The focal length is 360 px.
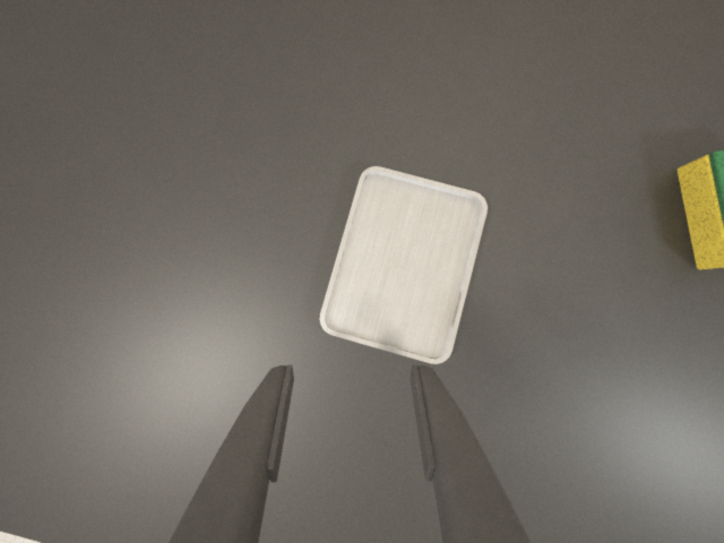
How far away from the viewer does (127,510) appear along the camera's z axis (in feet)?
1.004

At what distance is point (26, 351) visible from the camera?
1.056ft

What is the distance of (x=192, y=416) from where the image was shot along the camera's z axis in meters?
0.313

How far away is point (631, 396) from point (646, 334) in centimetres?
5.5

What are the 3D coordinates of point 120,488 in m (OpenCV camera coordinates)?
(-0.206, 0.185, 0.308)

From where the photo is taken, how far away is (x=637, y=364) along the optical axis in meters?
0.311

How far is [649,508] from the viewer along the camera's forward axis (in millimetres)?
299

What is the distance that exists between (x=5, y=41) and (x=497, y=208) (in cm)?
50.1

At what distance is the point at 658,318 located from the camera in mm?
315

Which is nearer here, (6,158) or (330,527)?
(330,527)

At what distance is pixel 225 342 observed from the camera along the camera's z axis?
0.319m

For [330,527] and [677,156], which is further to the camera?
[677,156]

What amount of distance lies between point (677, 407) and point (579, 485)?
10.6 centimetres

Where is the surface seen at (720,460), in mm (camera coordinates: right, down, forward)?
(299, 158, 302)

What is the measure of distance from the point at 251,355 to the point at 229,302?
5.1cm

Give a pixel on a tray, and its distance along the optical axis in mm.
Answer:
(404, 265), 321 mm

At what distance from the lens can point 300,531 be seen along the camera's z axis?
30.2cm
